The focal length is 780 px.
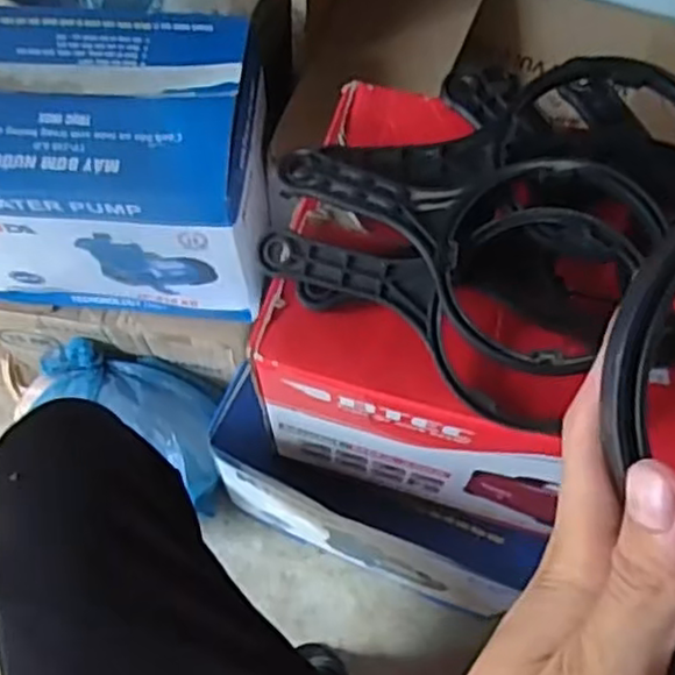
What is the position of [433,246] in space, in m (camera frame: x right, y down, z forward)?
(0.057, -0.054, 0.477)

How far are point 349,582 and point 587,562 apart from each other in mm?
838

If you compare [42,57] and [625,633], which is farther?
[42,57]

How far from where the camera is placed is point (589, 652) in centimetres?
19.8

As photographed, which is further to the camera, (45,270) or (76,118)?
(45,270)

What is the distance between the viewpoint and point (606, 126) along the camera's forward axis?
573 mm

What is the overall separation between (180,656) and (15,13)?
0.621m

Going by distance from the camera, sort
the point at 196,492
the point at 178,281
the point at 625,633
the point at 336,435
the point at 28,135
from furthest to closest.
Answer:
the point at 196,492 > the point at 178,281 > the point at 28,135 > the point at 336,435 > the point at 625,633

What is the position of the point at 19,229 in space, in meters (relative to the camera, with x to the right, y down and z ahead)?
(-0.305, -0.103, 0.740)

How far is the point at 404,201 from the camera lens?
49.2 centimetres

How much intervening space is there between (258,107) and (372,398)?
384mm

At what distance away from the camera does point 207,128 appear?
2.268ft

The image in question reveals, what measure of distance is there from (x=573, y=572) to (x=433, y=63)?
2.252ft

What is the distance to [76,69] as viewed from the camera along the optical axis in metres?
0.718

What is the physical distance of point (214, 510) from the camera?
38.84 inches

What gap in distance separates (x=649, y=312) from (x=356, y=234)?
347mm

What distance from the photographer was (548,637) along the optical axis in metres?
0.208

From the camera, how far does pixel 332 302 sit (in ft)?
1.669

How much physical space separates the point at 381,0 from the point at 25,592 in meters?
0.705

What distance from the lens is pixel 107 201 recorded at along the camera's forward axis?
0.692 m

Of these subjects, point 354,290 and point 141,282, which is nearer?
point 354,290

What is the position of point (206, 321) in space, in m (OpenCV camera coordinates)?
(-0.153, -0.018, 0.905)

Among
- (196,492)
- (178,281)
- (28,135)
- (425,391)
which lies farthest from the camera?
(196,492)
